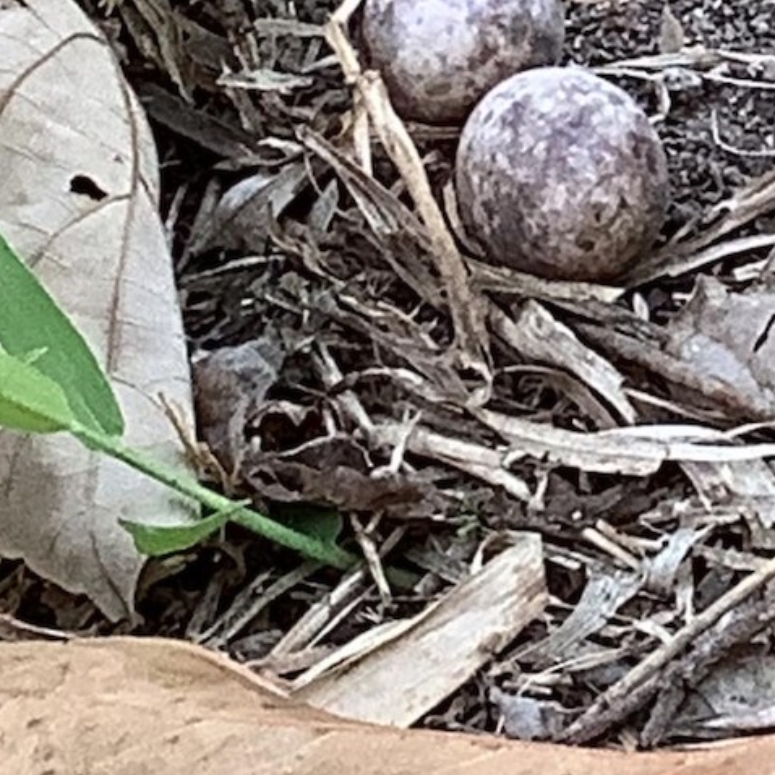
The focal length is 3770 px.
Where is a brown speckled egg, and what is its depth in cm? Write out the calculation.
Pixel: (561, 177)
Edges: (487, 94), (639, 256)
Size in pixels = sqrt((639 - 487)^2 + (256 - 94)^2) = 222 px
Real size: about 2.4 cm
Distance = focal length * real size / size in pixels = 3770 * 2.4 / 222 = 40.8 cm
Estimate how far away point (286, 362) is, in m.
0.407
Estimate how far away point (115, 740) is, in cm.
34.3
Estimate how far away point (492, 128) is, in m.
0.418
